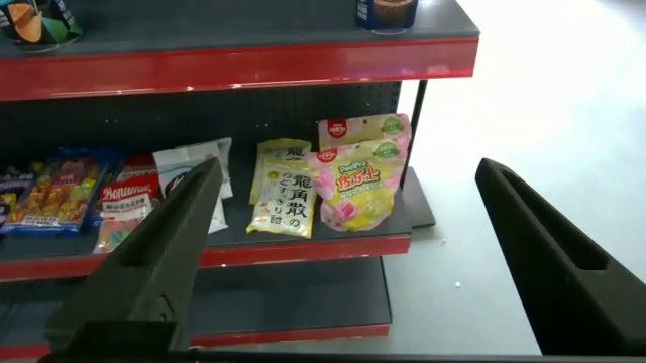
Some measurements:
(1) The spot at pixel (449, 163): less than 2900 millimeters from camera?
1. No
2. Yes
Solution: 2
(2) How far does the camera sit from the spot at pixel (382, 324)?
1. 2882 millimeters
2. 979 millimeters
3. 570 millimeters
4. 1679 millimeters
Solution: 2
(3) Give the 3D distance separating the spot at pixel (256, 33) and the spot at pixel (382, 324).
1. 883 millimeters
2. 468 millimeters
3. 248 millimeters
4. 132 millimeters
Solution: 1
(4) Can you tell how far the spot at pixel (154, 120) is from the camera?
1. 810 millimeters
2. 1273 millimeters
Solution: 1
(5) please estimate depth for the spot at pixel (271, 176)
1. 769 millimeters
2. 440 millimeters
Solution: 1
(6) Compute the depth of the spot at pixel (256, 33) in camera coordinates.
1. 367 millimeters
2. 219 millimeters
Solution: 1
